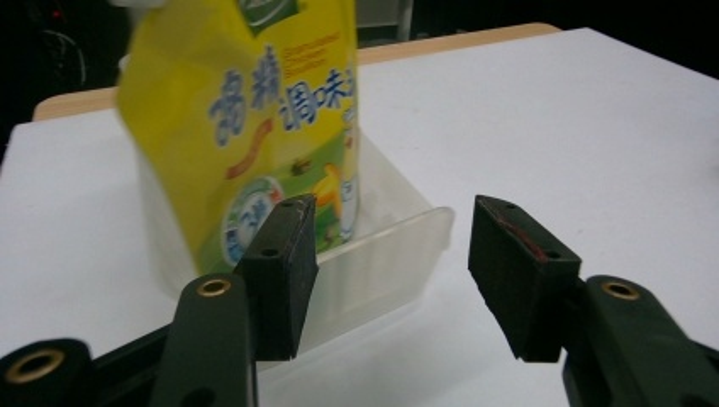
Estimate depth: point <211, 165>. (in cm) 12.5 cm
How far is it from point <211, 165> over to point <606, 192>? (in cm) 32.7 cm
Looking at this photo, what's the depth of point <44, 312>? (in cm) 21.8 cm
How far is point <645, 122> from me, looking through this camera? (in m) 0.403 m
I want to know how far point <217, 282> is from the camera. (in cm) 7.1 cm
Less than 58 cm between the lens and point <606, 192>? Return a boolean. true
